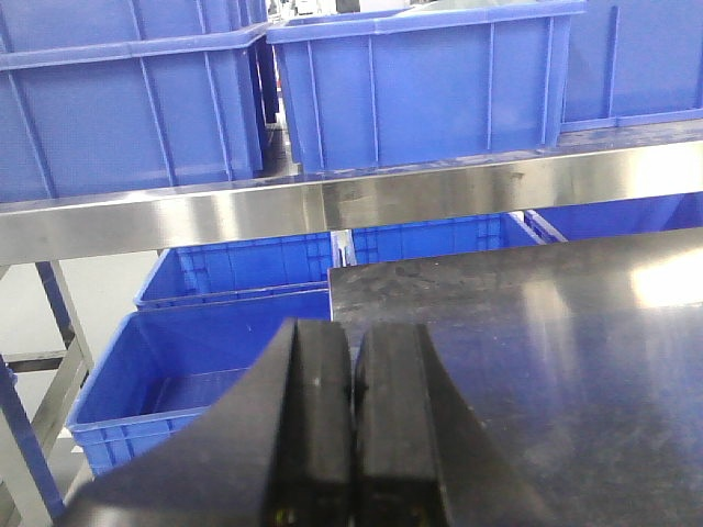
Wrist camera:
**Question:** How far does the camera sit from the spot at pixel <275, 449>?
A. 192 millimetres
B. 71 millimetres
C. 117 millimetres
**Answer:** B. 71 millimetres

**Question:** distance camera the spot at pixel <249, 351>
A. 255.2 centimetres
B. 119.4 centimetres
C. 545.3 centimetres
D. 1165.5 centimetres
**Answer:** B. 119.4 centimetres

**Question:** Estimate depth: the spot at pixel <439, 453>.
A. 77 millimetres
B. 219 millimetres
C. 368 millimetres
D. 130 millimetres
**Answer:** A. 77 millimetres

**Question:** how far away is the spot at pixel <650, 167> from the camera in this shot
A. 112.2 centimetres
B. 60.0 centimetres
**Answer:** B. 60.0 centimetres

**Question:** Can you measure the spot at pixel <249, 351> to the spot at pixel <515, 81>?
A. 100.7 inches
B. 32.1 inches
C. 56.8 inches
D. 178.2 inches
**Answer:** B. 32.1 inches

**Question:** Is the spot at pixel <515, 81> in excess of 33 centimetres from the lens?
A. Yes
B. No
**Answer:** A. Yes

